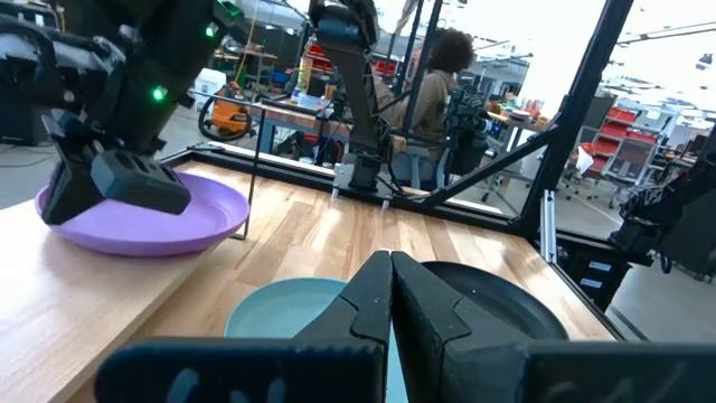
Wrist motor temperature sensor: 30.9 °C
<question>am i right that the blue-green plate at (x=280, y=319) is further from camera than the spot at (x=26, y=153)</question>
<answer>No</answer>
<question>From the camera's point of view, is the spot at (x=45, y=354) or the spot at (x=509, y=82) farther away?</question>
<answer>The spot at (x=509, y=82)</answer>
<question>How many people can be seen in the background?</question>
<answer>One person</answer>
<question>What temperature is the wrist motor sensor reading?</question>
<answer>The wrist motor temperature sensor reads 30.9 °C.</answer>
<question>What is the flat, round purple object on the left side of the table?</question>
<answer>A plate</answer>
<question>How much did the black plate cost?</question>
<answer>I can't tell the price of the black plate from the photo.</answer>
